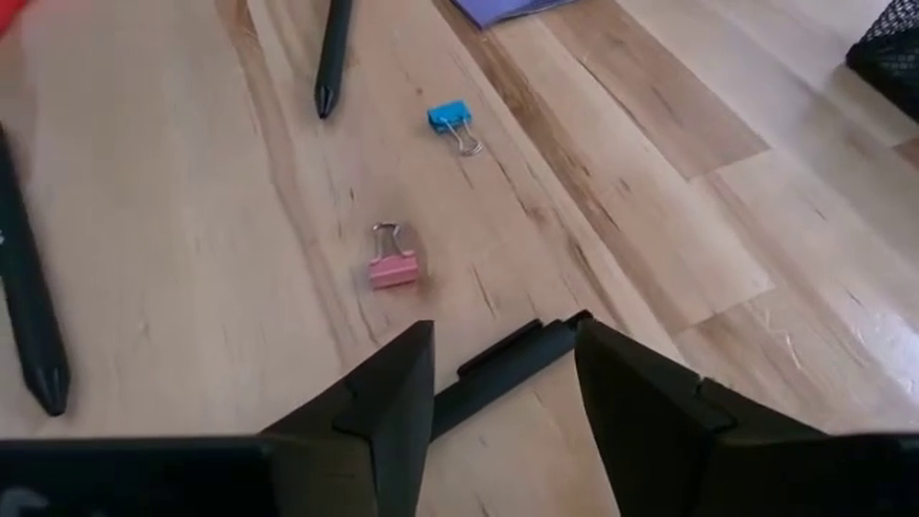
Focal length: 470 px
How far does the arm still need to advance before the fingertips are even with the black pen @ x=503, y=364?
0.016 meters
